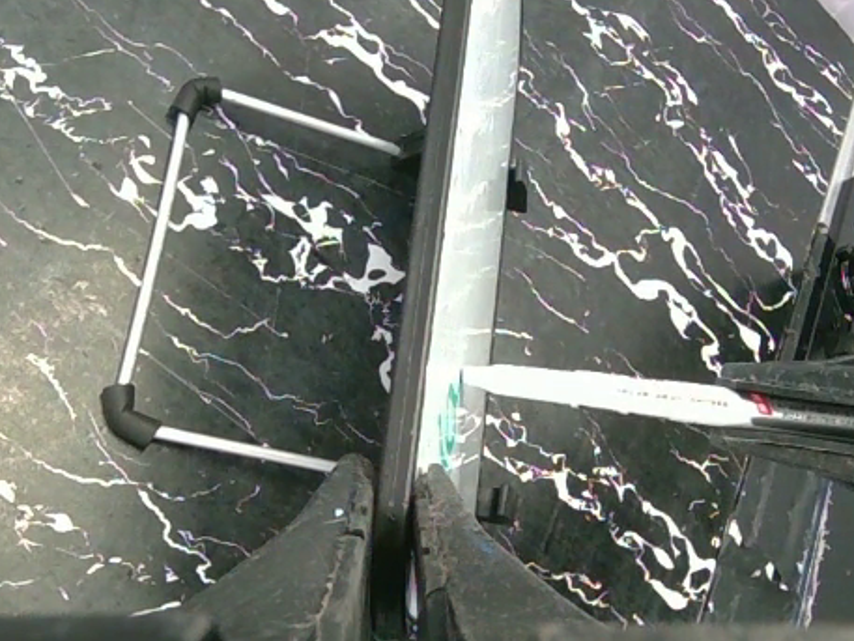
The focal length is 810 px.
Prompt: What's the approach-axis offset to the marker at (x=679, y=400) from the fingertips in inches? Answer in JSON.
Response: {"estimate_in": 2}

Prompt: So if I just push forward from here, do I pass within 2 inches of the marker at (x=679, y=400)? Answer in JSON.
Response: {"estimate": false}

